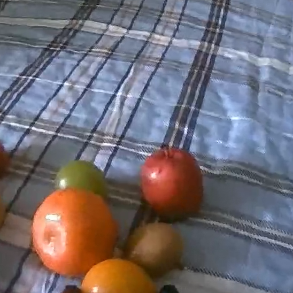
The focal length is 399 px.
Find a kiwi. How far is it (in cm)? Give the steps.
Pixel: (155, 248)
Endpoints: (135, 232), (180, 265)
Size in pixels = √((180 - 135)² + (265 - 232)²) = 56 px
Real size ≈ 2.5 cm
Depth = focal length × real size / size in pixels = 399 × 2.5 / 56 = 17.8 cm
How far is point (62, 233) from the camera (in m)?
0.164
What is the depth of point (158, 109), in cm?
26.1
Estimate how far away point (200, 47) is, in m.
0.318
